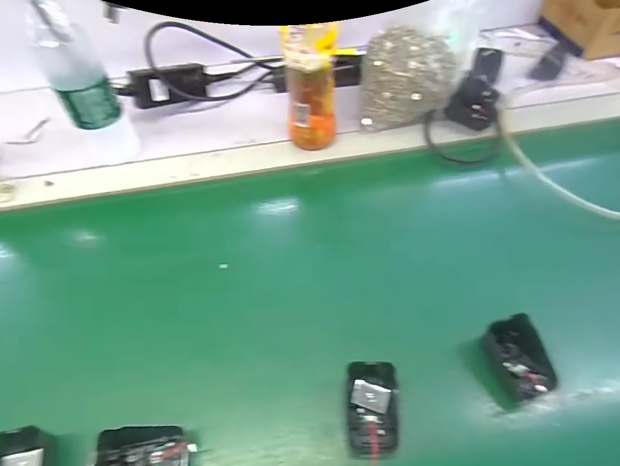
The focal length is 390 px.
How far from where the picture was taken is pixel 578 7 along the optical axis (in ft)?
2.043

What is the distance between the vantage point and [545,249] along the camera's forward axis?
1.999 feet

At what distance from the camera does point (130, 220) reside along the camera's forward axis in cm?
70.1

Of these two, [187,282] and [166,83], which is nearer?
[166,83]

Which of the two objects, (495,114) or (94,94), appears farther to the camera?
(495,114)

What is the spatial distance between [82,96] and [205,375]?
492mm

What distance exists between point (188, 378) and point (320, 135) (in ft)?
1.600

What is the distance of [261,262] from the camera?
75.1cm

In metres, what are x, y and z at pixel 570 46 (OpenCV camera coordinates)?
(0.440, -0.315, 0.652)

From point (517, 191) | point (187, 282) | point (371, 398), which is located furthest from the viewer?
point (187, 282)

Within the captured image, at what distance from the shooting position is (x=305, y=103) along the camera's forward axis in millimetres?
492

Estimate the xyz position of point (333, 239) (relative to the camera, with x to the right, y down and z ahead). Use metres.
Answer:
(0.045, 0.012, 0.731)

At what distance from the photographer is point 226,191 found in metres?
0.743

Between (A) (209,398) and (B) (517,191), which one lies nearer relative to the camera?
(B) (517,191)

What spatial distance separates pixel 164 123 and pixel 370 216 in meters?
0.373

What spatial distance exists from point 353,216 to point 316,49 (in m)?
0.339

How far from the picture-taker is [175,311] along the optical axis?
2.363 feet

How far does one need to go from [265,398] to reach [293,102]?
1.679ft

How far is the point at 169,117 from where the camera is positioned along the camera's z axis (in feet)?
1.939

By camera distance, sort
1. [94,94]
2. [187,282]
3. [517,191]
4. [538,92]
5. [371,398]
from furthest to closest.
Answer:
[187,282]
[538,92]
[517,191]
[94,94]
[371,398]

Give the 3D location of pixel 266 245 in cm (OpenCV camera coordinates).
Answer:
(-8.5, 2.3, 75.2)

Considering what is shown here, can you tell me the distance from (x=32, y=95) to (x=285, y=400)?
0.707 meters

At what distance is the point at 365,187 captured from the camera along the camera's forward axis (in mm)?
701
